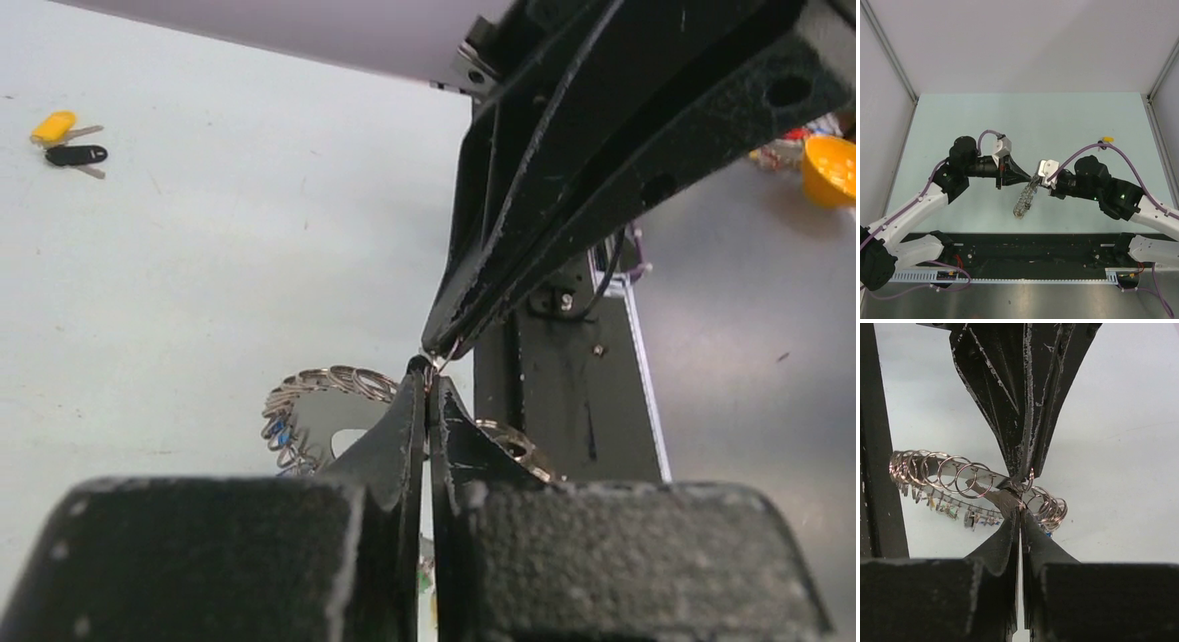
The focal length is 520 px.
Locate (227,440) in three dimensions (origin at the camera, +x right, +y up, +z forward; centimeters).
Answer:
(-14.8, -8.4, 37.6)

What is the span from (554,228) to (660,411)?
0.385m

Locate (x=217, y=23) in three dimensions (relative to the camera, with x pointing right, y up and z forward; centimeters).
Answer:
(-28.0, 39.2, 67.2)

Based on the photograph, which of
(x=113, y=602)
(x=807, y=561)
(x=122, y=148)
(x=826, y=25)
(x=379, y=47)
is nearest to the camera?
(x=113, y=602)

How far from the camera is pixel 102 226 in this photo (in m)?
0.450

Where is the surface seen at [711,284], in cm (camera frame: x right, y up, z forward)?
(30.8, 4.5, 57.5)

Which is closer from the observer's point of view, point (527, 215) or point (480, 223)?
point (527, 215)

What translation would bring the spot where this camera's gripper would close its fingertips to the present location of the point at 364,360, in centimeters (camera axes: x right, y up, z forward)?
(-5.5, -1.2, 28.8)

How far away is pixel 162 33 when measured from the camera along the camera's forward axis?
2.010 feet

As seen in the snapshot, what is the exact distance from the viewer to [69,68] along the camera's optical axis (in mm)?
546

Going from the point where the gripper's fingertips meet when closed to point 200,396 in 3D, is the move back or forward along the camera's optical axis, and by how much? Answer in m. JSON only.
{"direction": "forward", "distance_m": 0.239}

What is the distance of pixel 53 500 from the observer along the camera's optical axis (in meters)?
0.331

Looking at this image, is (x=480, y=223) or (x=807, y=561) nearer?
(x=480, y=223)

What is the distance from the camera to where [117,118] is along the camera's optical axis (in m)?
0.522

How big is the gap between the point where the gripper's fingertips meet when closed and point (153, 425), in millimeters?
301

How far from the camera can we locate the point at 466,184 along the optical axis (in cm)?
17.7

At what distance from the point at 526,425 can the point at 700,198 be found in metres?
0.425

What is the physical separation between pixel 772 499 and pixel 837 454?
0.337ft

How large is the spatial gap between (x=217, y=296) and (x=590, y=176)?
37.7cm

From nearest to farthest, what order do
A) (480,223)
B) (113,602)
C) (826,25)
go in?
(113,602)
(826,25)
(480,223)

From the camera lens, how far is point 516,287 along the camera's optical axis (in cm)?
14.9

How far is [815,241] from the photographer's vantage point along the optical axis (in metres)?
0.665

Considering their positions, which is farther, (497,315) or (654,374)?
(654,374)

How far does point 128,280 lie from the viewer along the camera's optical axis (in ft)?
1.405

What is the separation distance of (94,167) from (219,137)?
12.0 cm

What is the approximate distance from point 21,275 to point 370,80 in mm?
436

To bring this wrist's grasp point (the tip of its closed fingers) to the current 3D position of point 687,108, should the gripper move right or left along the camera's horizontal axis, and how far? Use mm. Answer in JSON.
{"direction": "right", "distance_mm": 59}
